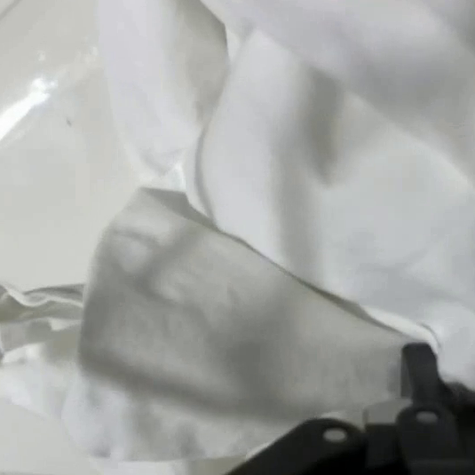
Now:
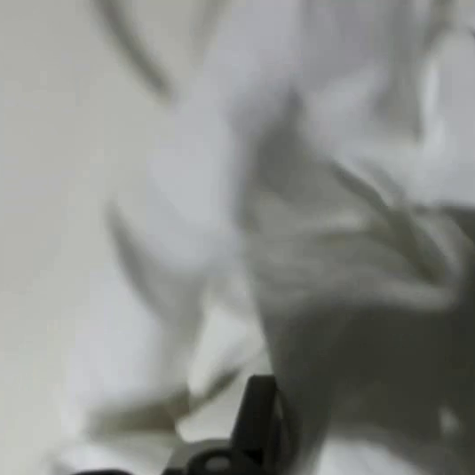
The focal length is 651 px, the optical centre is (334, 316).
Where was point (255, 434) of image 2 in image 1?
on the gripper
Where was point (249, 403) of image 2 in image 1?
on the gripper
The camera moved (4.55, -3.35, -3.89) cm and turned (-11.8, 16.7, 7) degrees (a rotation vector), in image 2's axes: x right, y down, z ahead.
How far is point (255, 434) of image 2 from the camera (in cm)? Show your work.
Match in image 1: it moves with the camera, so can't triangulate
Depth: about 12.7 cm
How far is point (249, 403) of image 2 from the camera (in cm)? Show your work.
Match in image 1: it moves with the camera, so can't triangulate
Depth: about 14.0 cm
